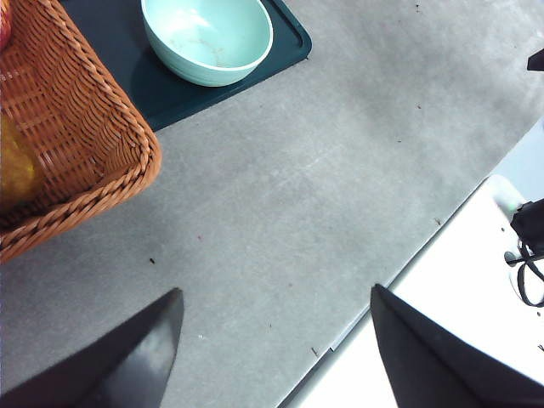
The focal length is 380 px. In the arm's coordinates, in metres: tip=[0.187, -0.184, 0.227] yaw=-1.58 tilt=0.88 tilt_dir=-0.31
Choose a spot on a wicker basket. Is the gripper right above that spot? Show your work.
Wicker basket: at (95, 144)
Spot straight below the gripper: (189, 358)
Gap right in the picture ≈ -0.093 m
Gap up in the picture ≈ 0.151 m
Picture right, in the arm's axes = (cos(yaw), sin(yaw)) = (cos(-1.58), sin(-1.58)) = (-0.009, -1.000)
Picture up, in the arm's axes = (-sin(yaw), cos(yaw)) = (1.000, -0.009)
Move = gap right × picture right + gap up × picture up = -0.093 × (-0.009, -1.000) + 0.151 × (1.000, -0.009) = (0.152, 0.092) m
New position = tip + move = (0.187, -0.184) + (0.152, 0.092) = (0.339, -0.092) m
Length of the move = √(0.152² + 0.092²) = 0.178 m
Lined up (within 0.02 m)? 0.178 ≥ 0.02, so no
